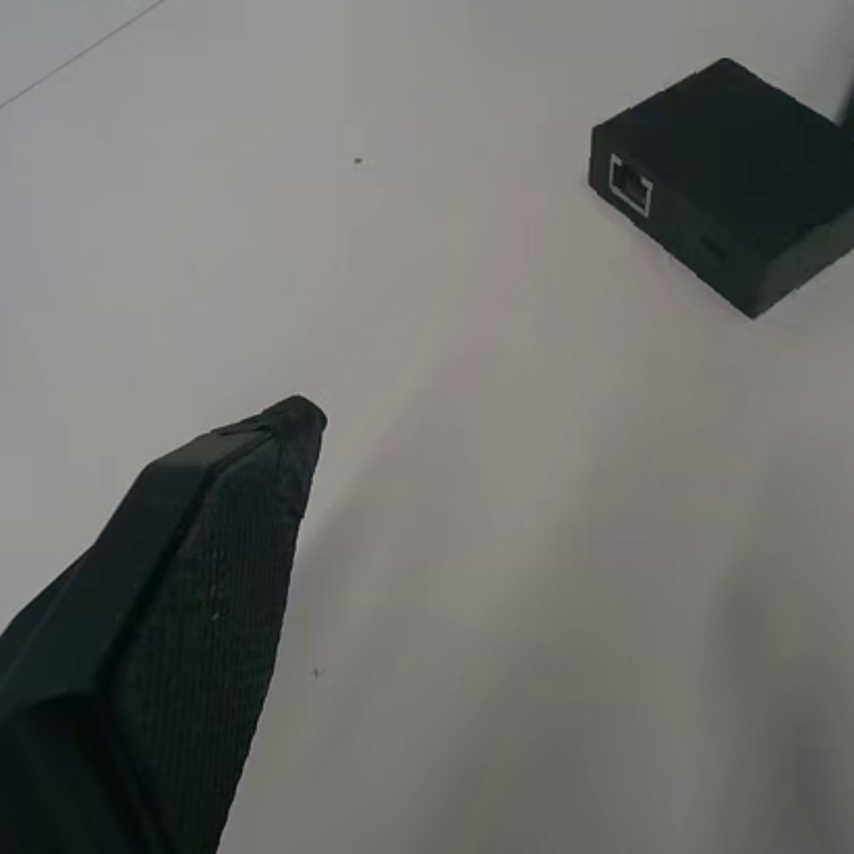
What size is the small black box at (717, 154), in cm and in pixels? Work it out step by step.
Real span ≈ 6.0 cm
Edges: (651, 100), (842, 256)
Span in pixels = √((842 − 651)² + (256 − 100)²) = 247 px
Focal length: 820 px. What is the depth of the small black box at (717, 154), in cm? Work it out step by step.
Depth = focal length × real span / span in pixels = 820 × 6.0 / 247 = 19.9 cm
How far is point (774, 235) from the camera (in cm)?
17.6
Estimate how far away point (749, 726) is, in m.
0.128
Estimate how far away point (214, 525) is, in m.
0.071
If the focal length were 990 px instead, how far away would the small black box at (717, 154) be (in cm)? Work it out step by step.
Depth = focal length × real span / span in pixels = 990 × 6.0 / 247 = 24.0 cm
